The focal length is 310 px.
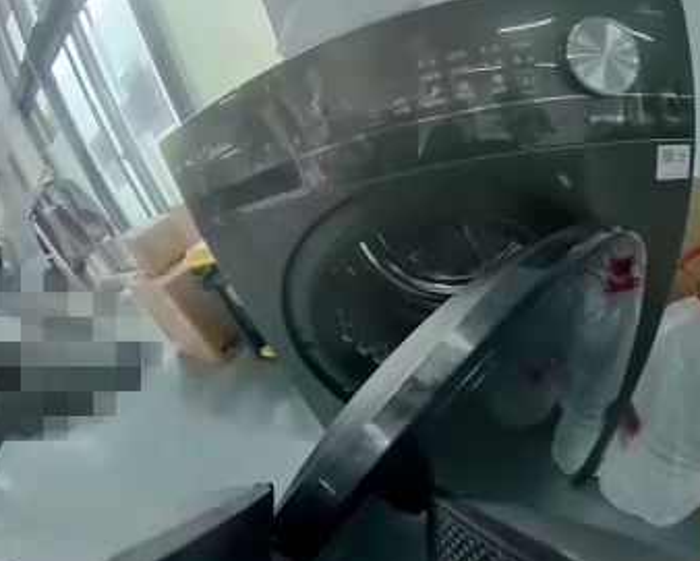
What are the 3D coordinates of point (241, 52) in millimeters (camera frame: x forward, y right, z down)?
(1410, -538, -1168)

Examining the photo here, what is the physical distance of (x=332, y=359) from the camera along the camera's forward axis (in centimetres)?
55.6

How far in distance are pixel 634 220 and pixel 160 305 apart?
1.561 m

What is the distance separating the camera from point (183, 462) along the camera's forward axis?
3.178 feet

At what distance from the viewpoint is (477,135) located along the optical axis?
26.8 centimetres

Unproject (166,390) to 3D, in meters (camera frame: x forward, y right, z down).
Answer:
(1.367, -0.922, 0.523)

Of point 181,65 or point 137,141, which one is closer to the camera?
point 181,65

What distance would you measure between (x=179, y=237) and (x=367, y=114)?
1.380 m

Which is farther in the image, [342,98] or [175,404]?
[175,404]

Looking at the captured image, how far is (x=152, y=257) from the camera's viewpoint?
1.289 metres

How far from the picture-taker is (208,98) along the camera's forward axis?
1650 millimetres

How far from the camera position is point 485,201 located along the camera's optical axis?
30.2cm

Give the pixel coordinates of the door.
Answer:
[456, 398]

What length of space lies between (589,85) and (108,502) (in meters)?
1.697

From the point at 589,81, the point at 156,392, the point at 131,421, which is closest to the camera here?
the point at 589,81

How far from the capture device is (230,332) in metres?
1.414

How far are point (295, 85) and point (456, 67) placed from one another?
0.495ft

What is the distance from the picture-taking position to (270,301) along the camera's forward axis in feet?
1.572
